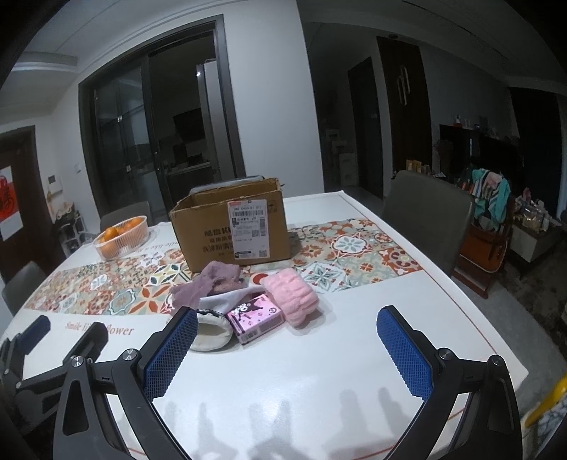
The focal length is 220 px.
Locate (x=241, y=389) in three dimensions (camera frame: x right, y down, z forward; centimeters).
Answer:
(-5.5, 17.6, 21.8)

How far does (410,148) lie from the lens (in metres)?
2.235

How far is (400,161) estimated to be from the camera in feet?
7.600

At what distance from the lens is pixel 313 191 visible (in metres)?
1.687

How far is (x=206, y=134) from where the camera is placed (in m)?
1.623

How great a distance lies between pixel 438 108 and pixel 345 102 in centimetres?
162.7

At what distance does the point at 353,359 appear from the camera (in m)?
0.238

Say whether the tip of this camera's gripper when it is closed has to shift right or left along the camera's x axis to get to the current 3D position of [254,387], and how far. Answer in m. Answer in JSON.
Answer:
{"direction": "left", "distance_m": 0.040}

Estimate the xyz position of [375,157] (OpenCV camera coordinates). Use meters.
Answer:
(1.296, -1.264, 2.843)

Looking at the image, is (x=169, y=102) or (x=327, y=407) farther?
(x=169, y=102)

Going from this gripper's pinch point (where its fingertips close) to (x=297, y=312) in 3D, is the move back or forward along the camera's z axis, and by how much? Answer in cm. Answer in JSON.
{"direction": "forward", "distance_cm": 15.2}

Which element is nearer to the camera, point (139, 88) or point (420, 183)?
point (420, 183)

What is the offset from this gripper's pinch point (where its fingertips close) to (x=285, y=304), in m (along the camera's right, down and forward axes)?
(-0.003, 0.044, 0.153)

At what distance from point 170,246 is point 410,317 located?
0.655m

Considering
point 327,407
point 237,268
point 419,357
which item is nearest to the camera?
point 419,357

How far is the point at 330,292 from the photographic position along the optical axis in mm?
355

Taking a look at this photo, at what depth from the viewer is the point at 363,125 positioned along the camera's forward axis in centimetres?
294.8

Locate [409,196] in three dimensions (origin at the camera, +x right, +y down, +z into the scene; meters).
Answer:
(0.355, -0.136, 0.553)

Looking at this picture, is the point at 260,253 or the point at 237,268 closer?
the point at 237,268

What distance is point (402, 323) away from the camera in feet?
0.280

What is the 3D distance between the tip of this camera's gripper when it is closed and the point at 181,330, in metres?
0.065

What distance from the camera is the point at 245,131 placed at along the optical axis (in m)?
1.430

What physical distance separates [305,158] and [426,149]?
1916mm

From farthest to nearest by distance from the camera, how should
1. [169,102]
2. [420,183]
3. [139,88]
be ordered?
1. [169,102]
2. [139,88]
3. [420,183]

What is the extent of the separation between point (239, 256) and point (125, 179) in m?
1.902

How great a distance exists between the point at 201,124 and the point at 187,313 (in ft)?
12.876

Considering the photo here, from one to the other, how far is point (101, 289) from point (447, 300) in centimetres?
79.4
